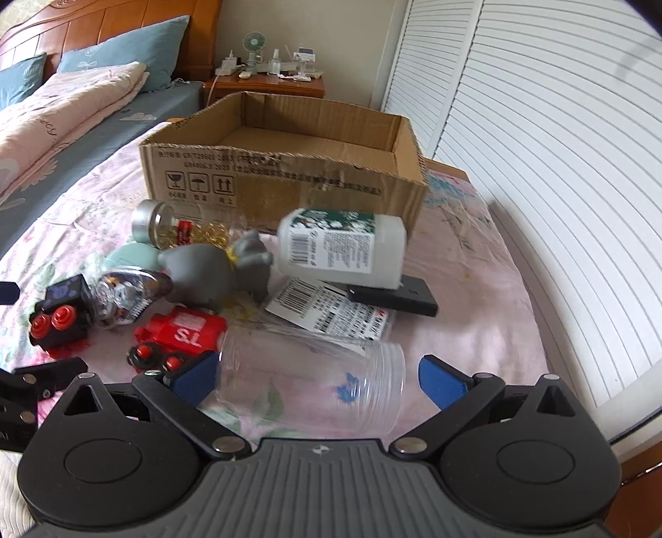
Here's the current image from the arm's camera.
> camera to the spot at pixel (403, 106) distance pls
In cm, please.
110.4 centimeters
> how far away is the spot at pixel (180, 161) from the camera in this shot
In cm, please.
22.9 centimeters
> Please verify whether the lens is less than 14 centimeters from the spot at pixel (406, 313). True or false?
false
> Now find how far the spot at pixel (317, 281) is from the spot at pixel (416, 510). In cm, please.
19.8 centimeters
